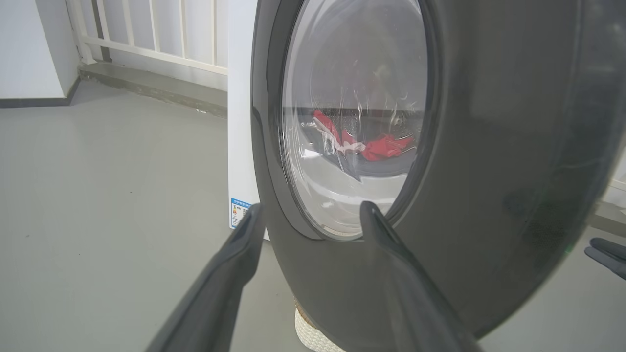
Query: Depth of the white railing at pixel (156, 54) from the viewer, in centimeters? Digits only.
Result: 120.4
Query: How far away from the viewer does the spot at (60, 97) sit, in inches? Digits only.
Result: 43.1
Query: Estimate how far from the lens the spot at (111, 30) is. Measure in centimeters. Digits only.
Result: 120.9
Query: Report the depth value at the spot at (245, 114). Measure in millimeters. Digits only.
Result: 475
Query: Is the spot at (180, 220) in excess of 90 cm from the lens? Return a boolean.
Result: False
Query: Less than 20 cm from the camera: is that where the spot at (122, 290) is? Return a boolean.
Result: False
